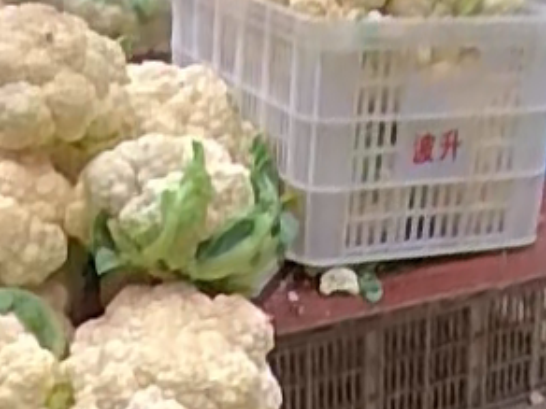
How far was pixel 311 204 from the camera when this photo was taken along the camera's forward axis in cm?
135.7

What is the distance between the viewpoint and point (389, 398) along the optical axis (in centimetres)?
161.6

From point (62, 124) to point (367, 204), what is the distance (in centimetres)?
44.7

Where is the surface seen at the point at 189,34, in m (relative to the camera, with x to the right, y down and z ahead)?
(-0.121, -0.246, 1.652)

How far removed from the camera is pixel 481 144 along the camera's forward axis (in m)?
1.46

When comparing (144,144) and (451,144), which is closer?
(144,144)

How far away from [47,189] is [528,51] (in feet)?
2.18

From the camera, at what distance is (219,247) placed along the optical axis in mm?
1025

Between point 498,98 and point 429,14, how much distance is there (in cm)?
15.3

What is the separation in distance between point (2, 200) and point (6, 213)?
0.02m

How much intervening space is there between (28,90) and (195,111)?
215mm

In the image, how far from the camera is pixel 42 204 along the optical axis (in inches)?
41.55

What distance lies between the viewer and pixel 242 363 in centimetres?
98.7

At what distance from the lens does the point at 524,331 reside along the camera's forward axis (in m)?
1.68

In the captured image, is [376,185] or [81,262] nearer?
[81,262]

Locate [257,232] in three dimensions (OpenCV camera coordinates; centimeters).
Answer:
(-1.5, 2.6, 105.9)

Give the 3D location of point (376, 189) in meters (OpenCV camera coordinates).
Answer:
(0.126, -0.018, 1.398)

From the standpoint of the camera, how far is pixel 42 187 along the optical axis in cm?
110.6

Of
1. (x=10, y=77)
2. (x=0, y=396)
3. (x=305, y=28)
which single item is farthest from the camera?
(x=305, y=28)

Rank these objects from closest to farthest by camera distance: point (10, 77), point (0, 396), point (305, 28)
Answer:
point (0, 396) < point (10, 77) < point (305, 28)

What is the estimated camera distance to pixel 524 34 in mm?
1432

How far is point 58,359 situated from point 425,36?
0.63 meters

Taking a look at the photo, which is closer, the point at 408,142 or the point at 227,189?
the point at 227,189
